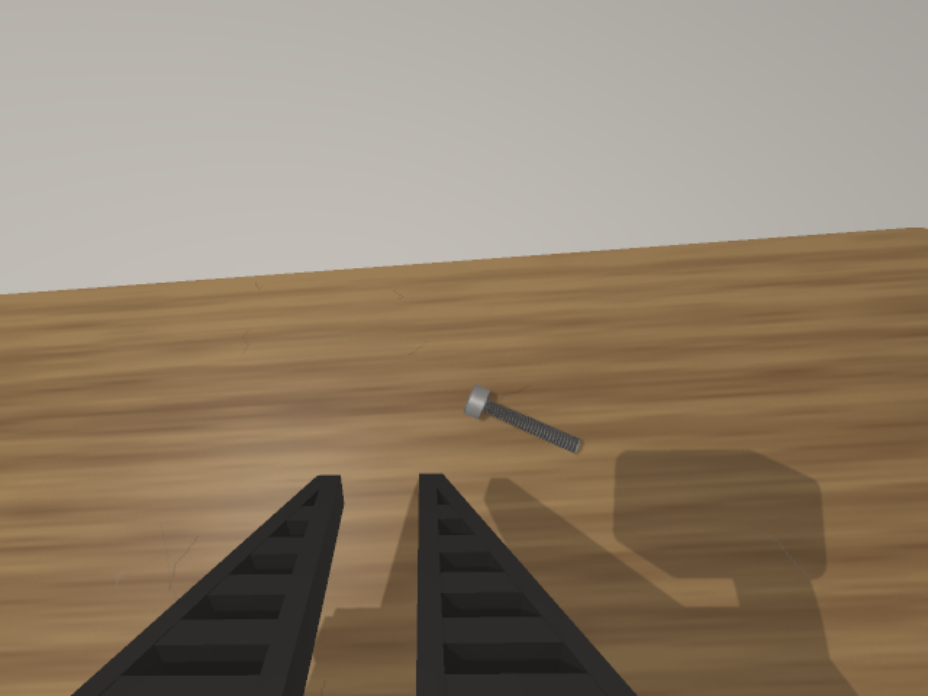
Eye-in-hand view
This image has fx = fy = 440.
[request] How far is it from the fingertips to the bolt (millimeters)?
[reply] 54mm
[request] Gripper pointing at pixel column 358, row 625 with under 30mm of offset from its axis?
[reply] no
[request] What's the range from the camera to pixel column 358, row 625 (millimeters)?
[reply] 119mm
